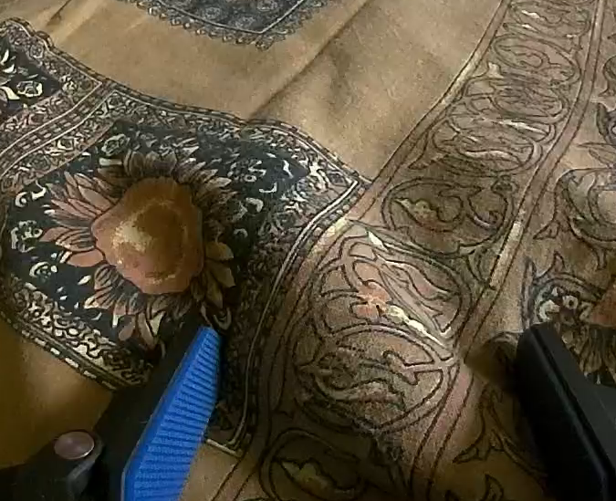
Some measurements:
Operator: Relative to the camera, is pixel 443,339 nearer than pixel 575,91?
(A) No
(B) Yes
Robot: (B) Yes
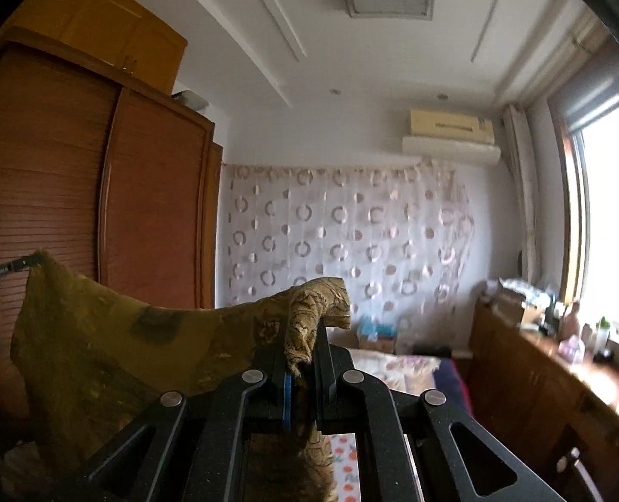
Operator: Relative to the camera, is pixel 134,93 nearer than pixel 494,384?
(A) Yes
(B) No
Robot: (A) Yes
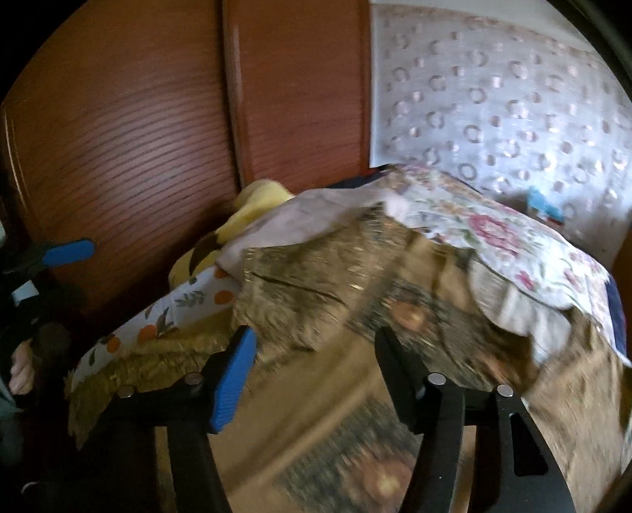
Operator: Relative to the camera, is pixel 187,314 nearer than pixel 264,385?
(A) Yes
(B) No
Robot: (B) No
